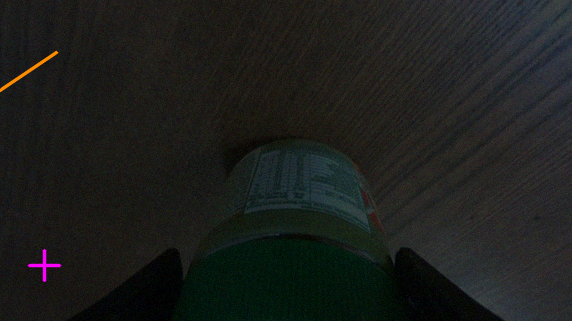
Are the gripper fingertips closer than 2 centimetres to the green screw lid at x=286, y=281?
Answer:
no
